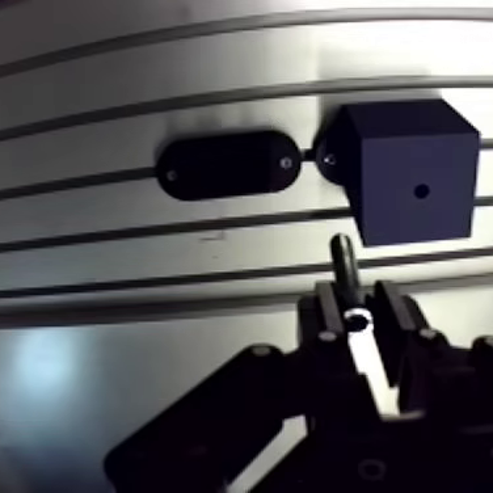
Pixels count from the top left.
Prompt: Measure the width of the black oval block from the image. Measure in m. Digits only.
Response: 0.045

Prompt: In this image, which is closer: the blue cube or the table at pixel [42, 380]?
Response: blue cube

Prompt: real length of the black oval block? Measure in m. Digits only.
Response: 0.106

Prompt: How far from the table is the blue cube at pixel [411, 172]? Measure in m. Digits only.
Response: 0.411

